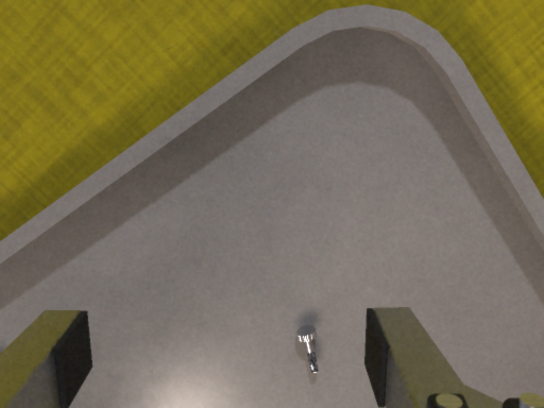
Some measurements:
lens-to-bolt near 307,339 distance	25.8 cm
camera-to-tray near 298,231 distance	25.3 cm
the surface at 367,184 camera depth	24.7 cm
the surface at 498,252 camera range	25.7 cm
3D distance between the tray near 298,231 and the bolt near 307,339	5.1 cm
